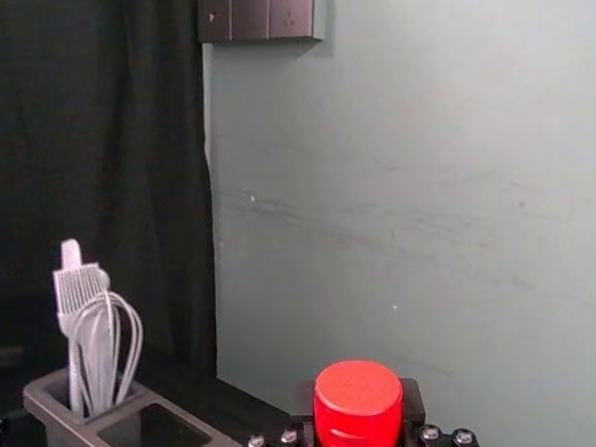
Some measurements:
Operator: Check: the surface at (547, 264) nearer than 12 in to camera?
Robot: nope
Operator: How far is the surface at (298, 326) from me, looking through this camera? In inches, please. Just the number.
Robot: 37.1
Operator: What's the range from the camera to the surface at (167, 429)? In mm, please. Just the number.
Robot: 327
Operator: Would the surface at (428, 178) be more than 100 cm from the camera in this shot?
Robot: nope
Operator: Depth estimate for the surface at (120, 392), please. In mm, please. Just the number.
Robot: 340
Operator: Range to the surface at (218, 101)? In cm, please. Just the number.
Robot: 95.8
